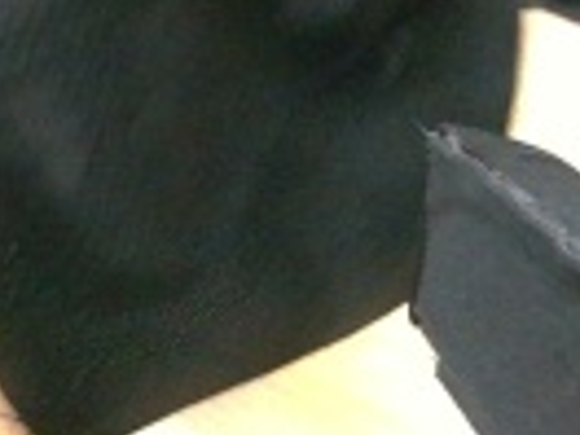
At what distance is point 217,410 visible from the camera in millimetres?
354

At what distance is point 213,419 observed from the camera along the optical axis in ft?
1.153

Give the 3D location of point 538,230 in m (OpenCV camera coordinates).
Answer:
(0.020, 0.001, 0.086)

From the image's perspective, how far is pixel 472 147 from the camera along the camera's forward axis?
0.326ft

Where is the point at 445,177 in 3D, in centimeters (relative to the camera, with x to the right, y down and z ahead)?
(1.5, -0.4, 10.0)

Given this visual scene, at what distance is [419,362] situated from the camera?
1.291 feet

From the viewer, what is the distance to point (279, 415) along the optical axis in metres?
0.359

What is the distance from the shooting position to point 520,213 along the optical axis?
3.49 inches

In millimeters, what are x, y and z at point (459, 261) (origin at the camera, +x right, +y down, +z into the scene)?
(16, 4, 99)

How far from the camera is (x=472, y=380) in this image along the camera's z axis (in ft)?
0.323

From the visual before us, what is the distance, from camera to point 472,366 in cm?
9.8

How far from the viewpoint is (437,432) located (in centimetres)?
36.8
